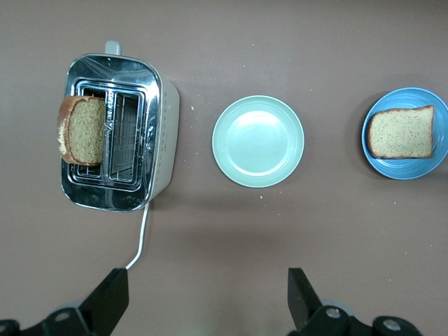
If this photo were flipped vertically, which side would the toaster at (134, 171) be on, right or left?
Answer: Left
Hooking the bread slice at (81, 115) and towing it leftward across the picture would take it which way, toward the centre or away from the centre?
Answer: Away from the centre
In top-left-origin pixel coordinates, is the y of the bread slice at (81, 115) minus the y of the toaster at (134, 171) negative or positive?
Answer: Negative
